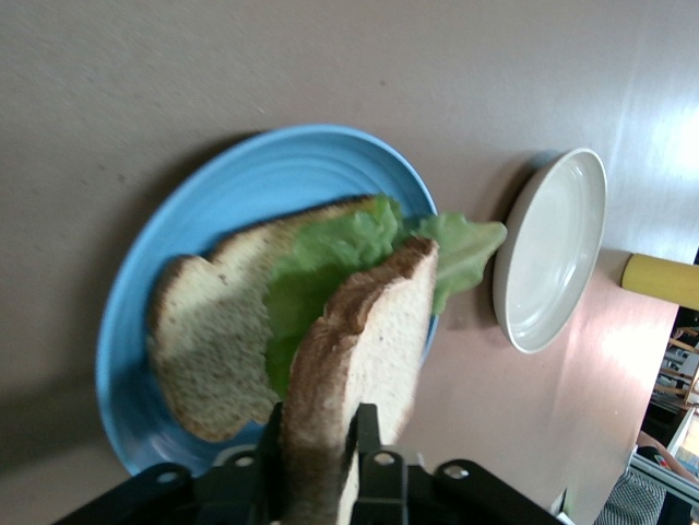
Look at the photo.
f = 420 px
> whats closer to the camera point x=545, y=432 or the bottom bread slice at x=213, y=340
The bottom bread slice at x=213, y=340 is closer.
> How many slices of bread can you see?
There are two slices of bread.
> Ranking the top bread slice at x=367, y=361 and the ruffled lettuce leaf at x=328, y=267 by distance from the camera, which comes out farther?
the ruffled lettuce leaf
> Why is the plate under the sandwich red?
The plate under the sandwich is actually blue, not red.
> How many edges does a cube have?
A cube has twelve edges.
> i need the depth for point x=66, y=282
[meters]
Approximately 0.157 metres.
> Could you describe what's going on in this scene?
A black gripper is holding a piece of bread over a plate with more bread and lettuce, as if a sandwich is being put together. A pale, empty dish and a yellow object sit nearby on the table. Part of a cluttered room shows at the edge of the view.
